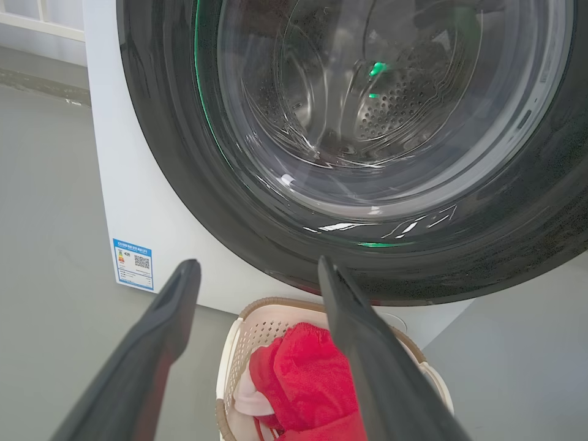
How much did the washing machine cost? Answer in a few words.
Can't tell from the photo.
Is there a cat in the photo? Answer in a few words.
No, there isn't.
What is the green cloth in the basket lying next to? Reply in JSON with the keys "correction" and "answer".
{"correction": "The cloth in the basket is red, not green.", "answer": "The red cloth is lying next to something whitish or pale pink."}
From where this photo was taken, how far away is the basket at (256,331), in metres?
0.451 m
